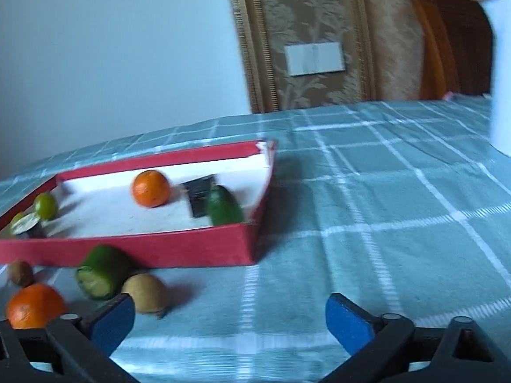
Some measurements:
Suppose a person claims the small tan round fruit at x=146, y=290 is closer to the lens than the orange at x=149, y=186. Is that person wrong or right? right
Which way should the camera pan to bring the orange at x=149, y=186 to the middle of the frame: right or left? left
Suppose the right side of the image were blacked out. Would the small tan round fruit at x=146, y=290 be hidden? no
